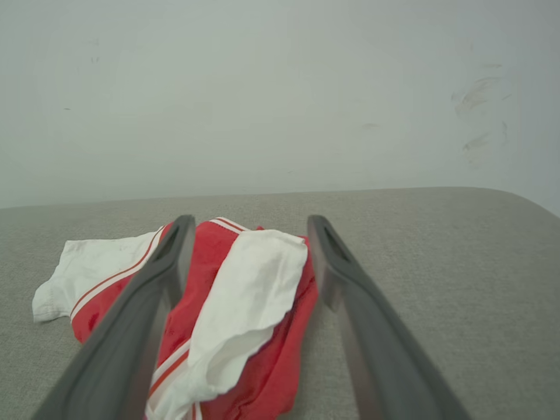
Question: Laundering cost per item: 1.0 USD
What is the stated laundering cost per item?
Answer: The stated laundering cost is 1.0 USD per item.

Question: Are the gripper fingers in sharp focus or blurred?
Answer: They are blurred

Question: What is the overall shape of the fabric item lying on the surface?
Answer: Irregular and crumpled

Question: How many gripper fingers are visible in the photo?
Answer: Two gripper fingers

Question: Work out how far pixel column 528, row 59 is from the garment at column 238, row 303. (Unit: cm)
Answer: Around 68.3 centimeters

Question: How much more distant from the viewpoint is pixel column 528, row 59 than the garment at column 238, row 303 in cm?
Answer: Around 34.6 centimeters

